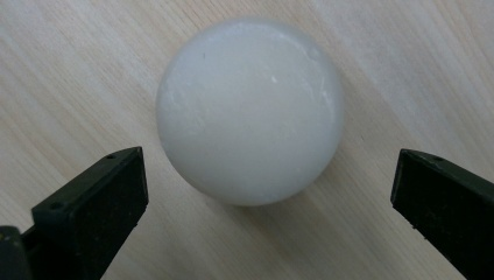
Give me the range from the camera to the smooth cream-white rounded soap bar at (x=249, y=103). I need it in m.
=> 0.08 meters
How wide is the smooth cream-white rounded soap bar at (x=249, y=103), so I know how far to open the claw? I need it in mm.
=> 61 millimeters
